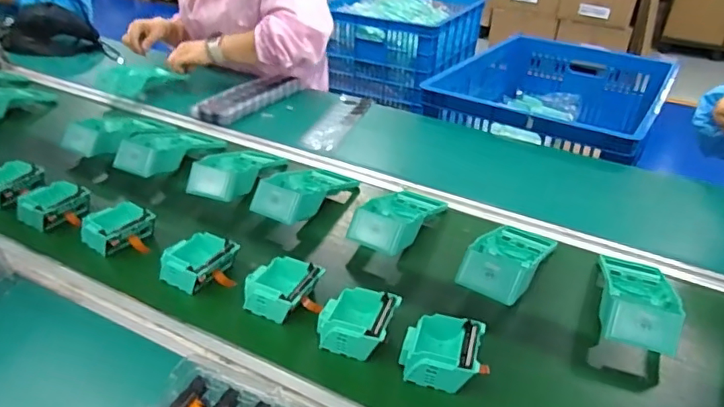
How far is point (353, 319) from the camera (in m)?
0.561
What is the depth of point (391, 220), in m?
0.752
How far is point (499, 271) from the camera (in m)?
0.672
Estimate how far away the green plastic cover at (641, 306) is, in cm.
65.6
